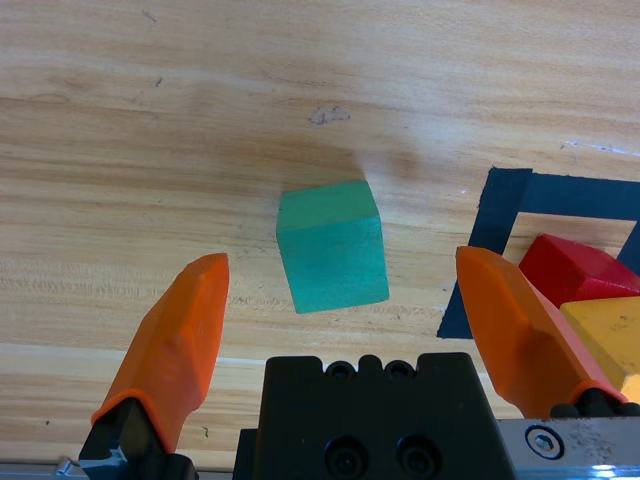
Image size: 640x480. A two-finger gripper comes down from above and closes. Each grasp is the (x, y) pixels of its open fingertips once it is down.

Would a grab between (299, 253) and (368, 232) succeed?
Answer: No

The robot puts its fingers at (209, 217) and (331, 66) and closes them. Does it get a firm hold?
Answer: No

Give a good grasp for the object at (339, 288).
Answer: [[265, 245], [399, 222]]

